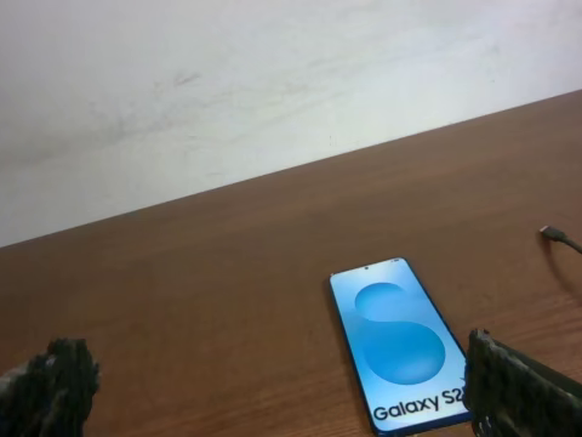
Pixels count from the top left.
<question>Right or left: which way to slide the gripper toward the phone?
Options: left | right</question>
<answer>right</answer>
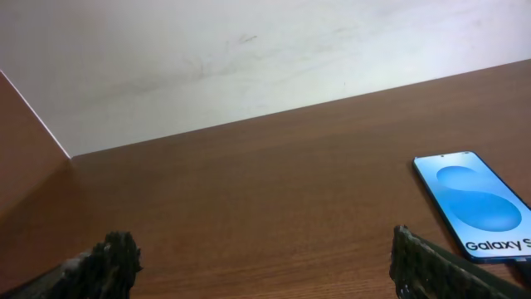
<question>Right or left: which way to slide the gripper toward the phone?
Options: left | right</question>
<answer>right</answer>
